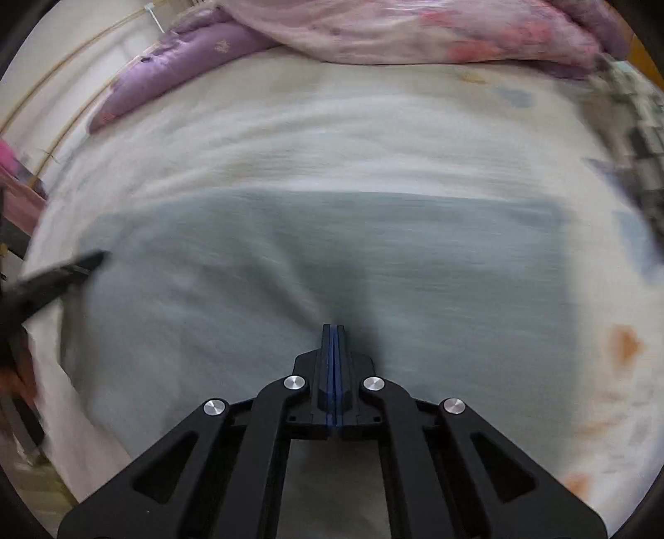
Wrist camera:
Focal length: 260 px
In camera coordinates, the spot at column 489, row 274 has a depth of 13 centimeters.
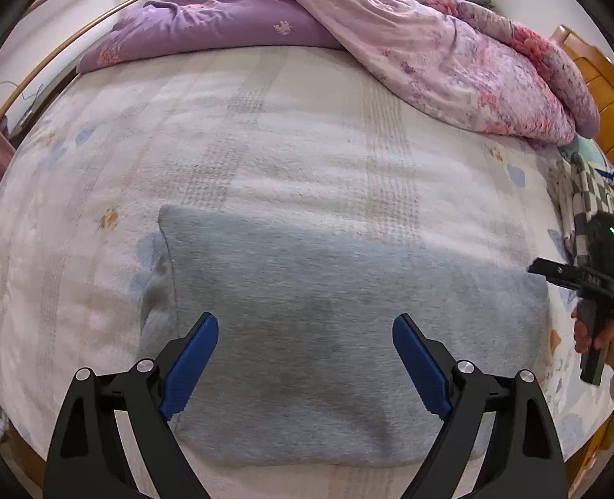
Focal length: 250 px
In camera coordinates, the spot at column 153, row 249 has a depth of 21 centimeters.
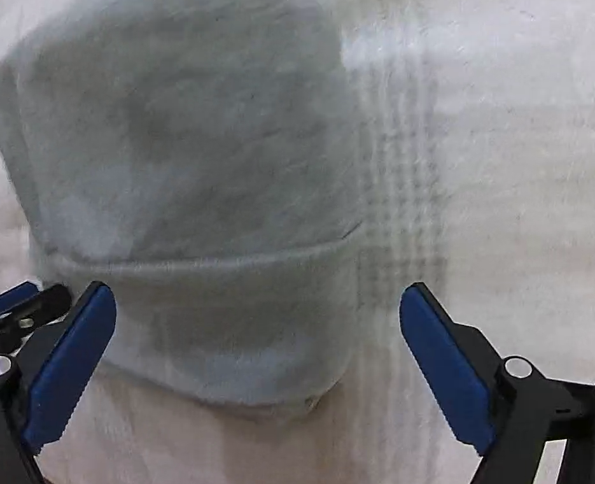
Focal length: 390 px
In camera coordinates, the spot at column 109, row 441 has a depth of 30 centimeters.
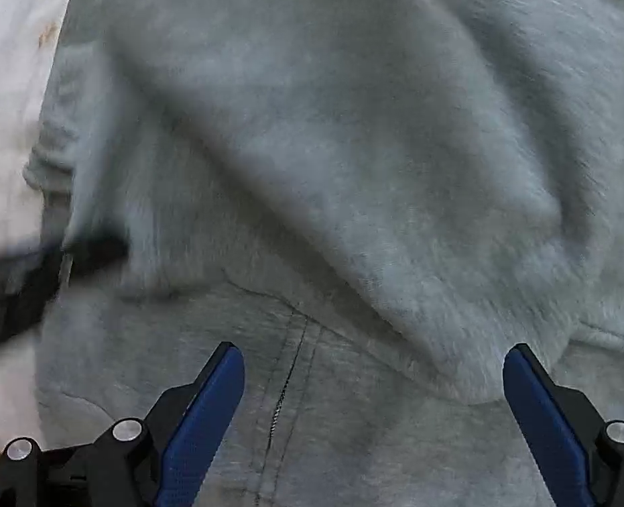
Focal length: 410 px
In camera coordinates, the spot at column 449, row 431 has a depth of 19 centimeters.
